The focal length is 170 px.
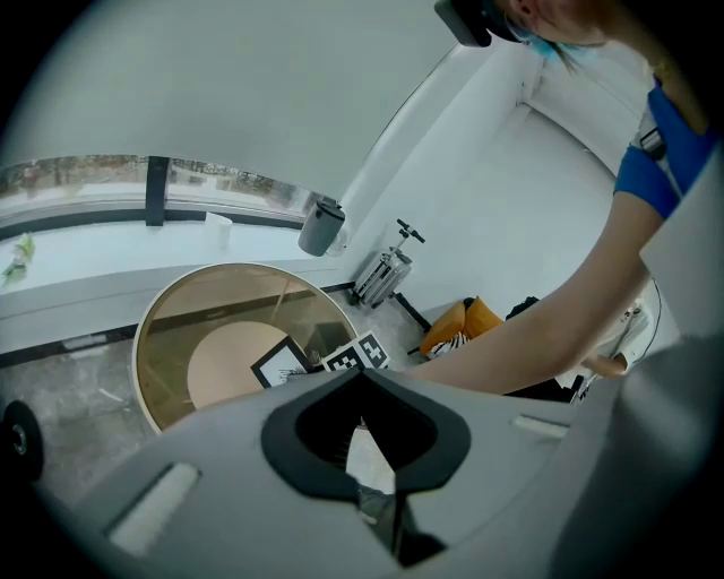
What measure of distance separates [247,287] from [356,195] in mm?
804

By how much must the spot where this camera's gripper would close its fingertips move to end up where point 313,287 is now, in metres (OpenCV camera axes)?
(-0.200, -0.042, 0.553)

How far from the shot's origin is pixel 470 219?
5.126 ft

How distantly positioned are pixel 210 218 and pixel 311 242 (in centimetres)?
50.9

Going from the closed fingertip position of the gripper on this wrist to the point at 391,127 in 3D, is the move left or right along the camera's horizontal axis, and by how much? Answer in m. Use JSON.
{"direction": "right", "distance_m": 0.166}

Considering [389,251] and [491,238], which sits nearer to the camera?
[389,251]

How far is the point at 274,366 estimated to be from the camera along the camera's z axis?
0.317 metres

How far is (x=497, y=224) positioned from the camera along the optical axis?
4.713ft

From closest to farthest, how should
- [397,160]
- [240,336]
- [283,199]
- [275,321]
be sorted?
[240,336], [275,321], [397,160], [283,199]

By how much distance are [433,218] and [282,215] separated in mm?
1526

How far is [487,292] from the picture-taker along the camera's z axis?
1610mm

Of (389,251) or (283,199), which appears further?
(389,251)

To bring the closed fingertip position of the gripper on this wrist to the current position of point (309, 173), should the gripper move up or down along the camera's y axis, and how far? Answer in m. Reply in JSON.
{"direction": "up", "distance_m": 0.607}

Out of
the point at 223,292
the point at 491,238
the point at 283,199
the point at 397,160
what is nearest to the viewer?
the point at 223,292

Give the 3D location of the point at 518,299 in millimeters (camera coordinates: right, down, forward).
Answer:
(1658, 152, 1439)

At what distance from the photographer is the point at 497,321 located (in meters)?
1.443

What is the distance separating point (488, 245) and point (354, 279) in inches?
56.64

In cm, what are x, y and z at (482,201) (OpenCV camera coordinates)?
(124.7, -86.4, 145.9)

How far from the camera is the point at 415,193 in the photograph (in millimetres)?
1144

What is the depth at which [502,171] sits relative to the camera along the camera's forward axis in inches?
50.10

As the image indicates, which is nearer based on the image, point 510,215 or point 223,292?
point 223,292

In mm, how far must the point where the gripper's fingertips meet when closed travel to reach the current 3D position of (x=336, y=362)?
160

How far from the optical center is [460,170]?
1305mm

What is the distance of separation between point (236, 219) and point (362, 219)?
27.72 inches

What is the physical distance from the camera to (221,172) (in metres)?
0.629

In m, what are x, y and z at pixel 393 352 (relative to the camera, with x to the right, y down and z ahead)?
(0.271, 0.596, 1.435)

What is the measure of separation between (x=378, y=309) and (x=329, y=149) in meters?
1.438
